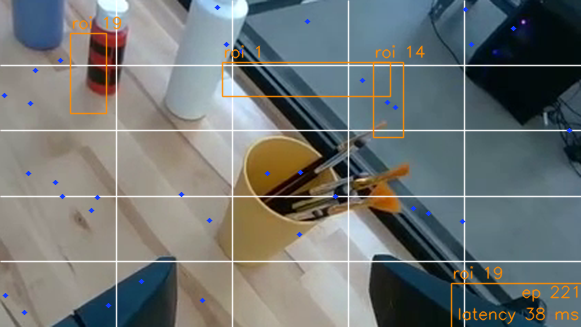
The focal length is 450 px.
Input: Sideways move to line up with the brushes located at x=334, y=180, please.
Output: 60mm right
